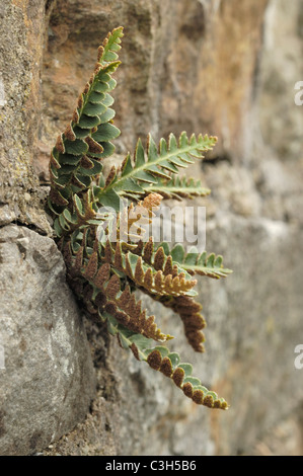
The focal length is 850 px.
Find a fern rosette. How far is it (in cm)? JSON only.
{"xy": [128, 255], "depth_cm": 30.8}
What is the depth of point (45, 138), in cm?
35.6
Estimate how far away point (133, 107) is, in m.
0.40
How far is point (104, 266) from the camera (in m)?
0.31
